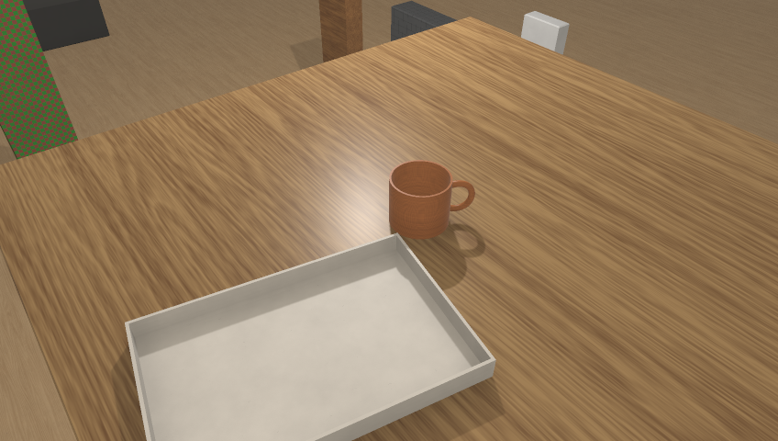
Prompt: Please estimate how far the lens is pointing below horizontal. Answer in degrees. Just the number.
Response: 40

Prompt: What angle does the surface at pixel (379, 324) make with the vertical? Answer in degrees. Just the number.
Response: 90

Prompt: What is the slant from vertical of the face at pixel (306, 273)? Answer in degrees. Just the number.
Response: 0

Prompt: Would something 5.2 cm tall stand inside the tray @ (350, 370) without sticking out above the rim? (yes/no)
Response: no

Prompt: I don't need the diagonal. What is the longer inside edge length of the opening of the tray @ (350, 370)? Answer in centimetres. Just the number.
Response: 35.6

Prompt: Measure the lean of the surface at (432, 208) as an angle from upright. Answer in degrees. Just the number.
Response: 0

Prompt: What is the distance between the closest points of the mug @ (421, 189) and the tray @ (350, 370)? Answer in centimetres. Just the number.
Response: 2.9

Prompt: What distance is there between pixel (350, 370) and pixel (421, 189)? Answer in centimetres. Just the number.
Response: 33.4

